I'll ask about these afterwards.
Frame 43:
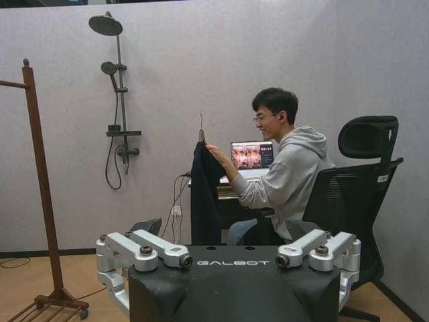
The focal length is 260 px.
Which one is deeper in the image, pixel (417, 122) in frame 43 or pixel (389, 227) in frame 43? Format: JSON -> {"result": "pixel (389, 227) in frame 43"}
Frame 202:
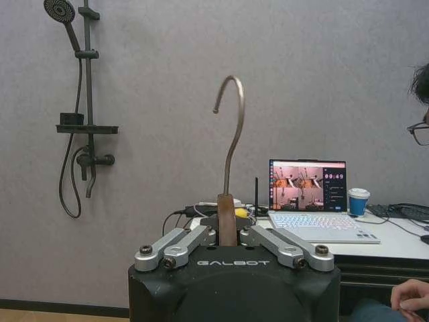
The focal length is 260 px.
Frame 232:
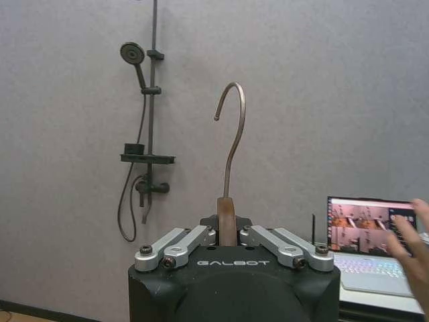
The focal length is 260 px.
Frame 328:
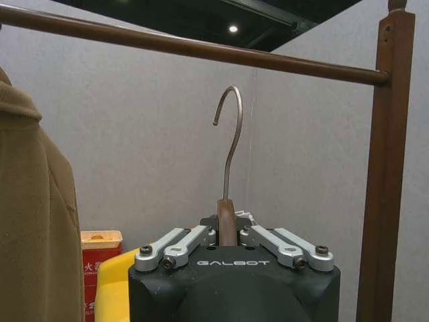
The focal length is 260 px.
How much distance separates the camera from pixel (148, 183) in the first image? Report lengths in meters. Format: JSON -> {"result_m": 2.36}
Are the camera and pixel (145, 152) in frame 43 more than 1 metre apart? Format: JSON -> {"result": true}
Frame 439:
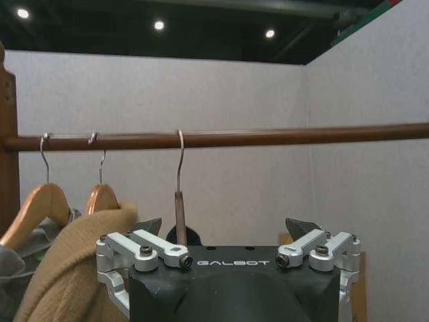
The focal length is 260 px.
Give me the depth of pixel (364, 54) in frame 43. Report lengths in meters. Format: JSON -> {"result_m": 1.79}
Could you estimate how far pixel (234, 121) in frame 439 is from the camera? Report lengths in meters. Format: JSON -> {"result_m": 1.42}
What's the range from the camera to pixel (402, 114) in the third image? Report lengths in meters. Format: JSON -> {"result_m": 1.19}
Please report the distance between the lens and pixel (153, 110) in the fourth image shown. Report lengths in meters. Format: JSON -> {"result_m": 2.01}
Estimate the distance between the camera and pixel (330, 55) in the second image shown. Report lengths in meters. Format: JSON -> {"result_m": 1.25}
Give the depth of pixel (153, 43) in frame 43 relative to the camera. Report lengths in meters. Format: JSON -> {"result_m": 2.21}
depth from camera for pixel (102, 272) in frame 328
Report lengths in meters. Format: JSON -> {"result_m": 1.66}
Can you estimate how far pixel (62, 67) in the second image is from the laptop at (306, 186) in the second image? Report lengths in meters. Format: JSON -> {"result_m": 1.35}
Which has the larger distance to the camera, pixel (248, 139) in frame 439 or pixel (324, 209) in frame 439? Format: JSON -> {"result": "pixel (324, 209) in frame 439"}
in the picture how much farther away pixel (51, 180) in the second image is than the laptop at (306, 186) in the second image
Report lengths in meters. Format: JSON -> {"result_m": 0.29}
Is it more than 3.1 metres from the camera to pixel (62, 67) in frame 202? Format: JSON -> {"result": false}
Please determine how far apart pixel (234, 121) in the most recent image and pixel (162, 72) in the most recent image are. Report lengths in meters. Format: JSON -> {"result_m": 0.45}
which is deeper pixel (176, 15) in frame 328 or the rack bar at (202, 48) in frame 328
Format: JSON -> {"result": "pixel (176, 15) in frame 328"}
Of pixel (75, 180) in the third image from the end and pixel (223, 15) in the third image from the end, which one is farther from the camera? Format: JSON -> {"result": "pixel (75, 180) in the third image from the end"}
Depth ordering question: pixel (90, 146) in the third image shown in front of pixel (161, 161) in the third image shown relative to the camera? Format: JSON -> {"result": false}
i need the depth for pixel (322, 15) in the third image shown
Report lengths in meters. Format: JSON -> {"result_m": 1.24}
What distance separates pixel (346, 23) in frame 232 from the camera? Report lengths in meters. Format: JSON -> {"result_m": 1.22}
